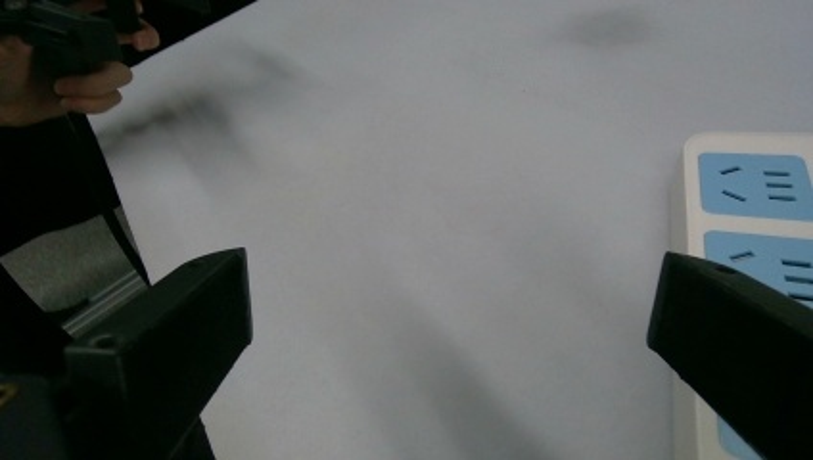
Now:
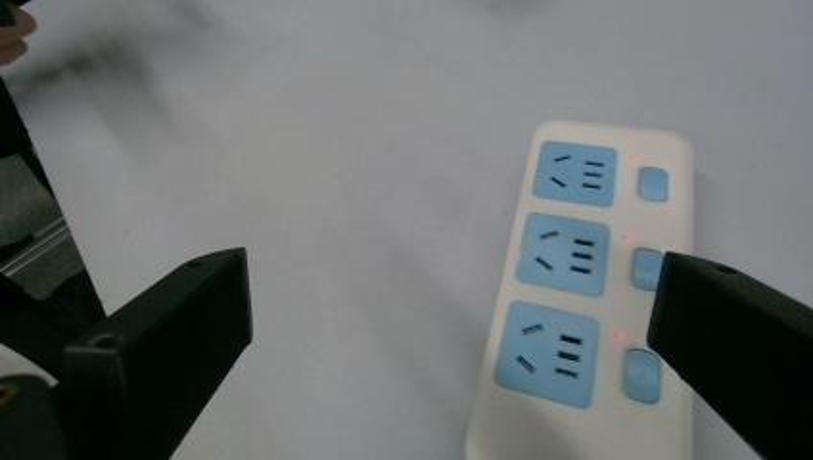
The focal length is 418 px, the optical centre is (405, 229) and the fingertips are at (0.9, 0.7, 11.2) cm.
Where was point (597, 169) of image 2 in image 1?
[782, 179]
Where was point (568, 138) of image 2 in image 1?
[732, 149]
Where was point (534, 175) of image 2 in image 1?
[698, 189]
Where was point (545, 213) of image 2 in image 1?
[727, 231]
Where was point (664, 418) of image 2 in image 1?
out of view
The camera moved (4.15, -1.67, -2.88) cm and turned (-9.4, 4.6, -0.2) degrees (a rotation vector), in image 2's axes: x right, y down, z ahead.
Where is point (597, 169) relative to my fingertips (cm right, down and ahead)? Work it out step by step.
In image 1: (782, 179)
Lens distortion: small
Without the rotation = (782, 179) rotated by (9.4, -4.6, 0.2) degrees = (736, 114)
Parallax in x = 736 - 597 = 139 px
Pixels from centre = 736 - 405 = 331 px
Depth = (focal length * move right - pixels from centre * move ahead) / parallax = (418 * 4.15 - 331 * (-2.88)) / 139 = (1734.7 - (-953.28)) / 139 = 2687.98 / 139 = 19.3 cm
Right of the camera = (x - centre x) * depth / focal length = (597 - 405) * 19.3 / 418 = 8.9 cm
Down from the camera = (y - centre y) * depth / focal length = (169 - 229) * 19.3 / 418 = -2.8 cm
From the fingertips = (right, down, depth) - fingertips = (8.9, -2.8, 19.3) - (0.9, 0.7, 11.2) = (8.0, -3.5, 8.1) cm
Is that point where the fingertips would close? no
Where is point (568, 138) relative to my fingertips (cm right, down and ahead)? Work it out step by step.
In image 1: (732, 149)
Lens distortion: small
Without the rotation = (732, 149) rotated by (9.4, -4.6, 0.2) degrees = (694, 83)
Parallax in x = 694 - 568 = 126 px
Pixels from centre = 694 - 405 = 289 px
Depth = (focal length * move right - pixels from centre * move ahead) / parallax = (418 * 4.15 - 289 * (-2.88)) / 126 = (1734.7 - (-832.32)) / 126 = 2567.02 / 126 = 20.4 cm
Right of the camera = (x - centre x) * depth / focal length = (568 - 405) * 20.4 / 418 = 8.0 cm
Down from the camera = (y - centre y) * depth / focal length = (138 - 229) * 20.4 / 418 = -4.4 cm
From the fingertips = (right, down, depth) - fingertips = (8.0, -4.4, 20.4) - (0.9, 0.7, 11.2) = (7.1, -5.1, 9.2) cm
Is that point where the fingertips would close? no
